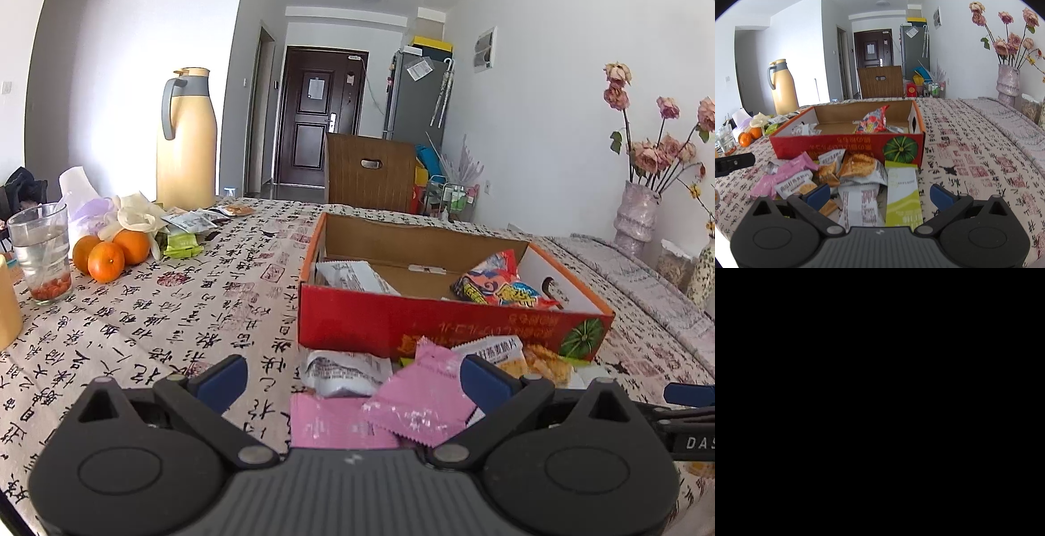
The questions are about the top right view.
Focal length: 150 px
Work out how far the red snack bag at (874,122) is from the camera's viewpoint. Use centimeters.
33.0 cm.
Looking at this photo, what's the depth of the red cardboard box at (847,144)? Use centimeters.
25.9 cm.
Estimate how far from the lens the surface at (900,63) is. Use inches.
164.2 in.
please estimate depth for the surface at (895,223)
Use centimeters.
15.7 cm.
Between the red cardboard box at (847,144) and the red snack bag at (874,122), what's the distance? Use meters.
0.098 m.
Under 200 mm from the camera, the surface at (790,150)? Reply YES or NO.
NO.
